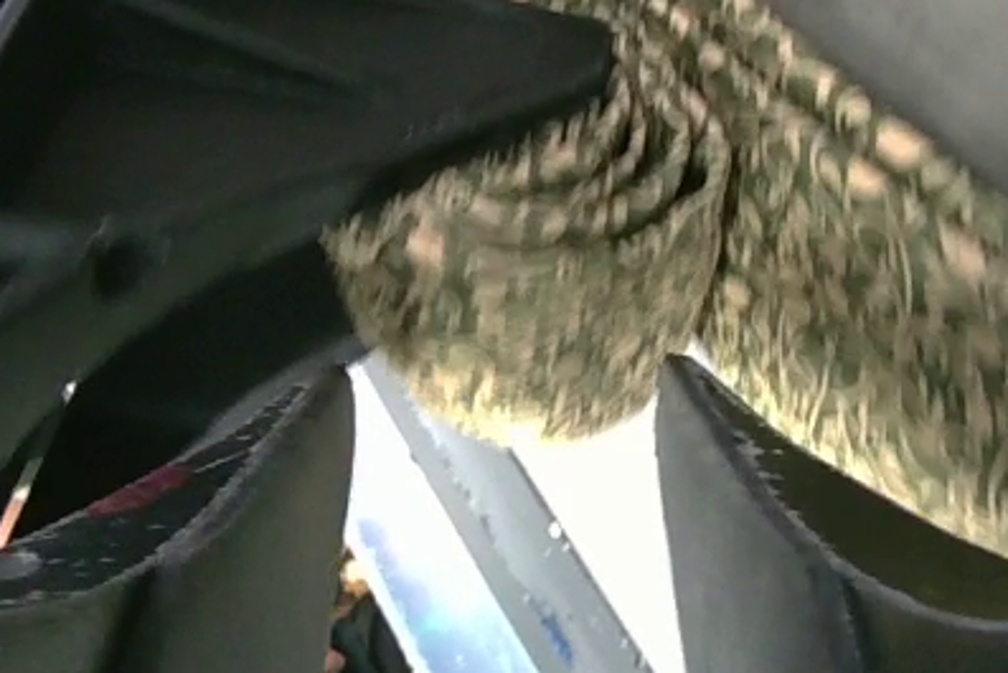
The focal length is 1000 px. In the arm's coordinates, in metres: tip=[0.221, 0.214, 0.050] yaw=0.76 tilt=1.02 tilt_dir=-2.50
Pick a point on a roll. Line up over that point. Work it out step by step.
Roll: pixel (531, 260)
Spot straight below the gripper: (505, 377)
Error right in the picture ≈ -0.002 m
Error up in the picture ≈ 0.021 m
Picture right, in the arm's axes = (cos(yaw), sin(yaw)) = (cos(0.76), sin(0.76)) = (0.725, 0.689)
Picture up, in the arm's axes = (-sin(yaw), cos(yaw)) = (-0.689, 0.725)
Move = error right × picture right + error up × picture up = -0.002 × (0.725, 0.689) + 0.021 × (-0.689, 0.725) = (-0.016, 0.014) m
Target = tip + move = (0.221, 0.214) + (-0.016, 0.014) = (0.205, 0.228) m
Length of the move = √((-0.016)² + 0.014²) = 0.021 m
Already lined up (within 0.02 m)? 0.021 ≥ 0.02, so no
